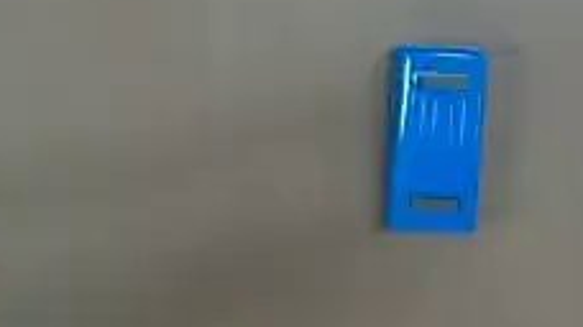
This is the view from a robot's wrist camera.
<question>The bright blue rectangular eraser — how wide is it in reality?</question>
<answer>Approximately 5.3 centimeters.</answer>
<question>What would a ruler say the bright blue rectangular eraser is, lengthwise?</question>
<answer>Approximately 10.5 centimeters.</answer>
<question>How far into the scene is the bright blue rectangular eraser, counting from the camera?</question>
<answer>Approximately 56.3 centimeters.</answer>
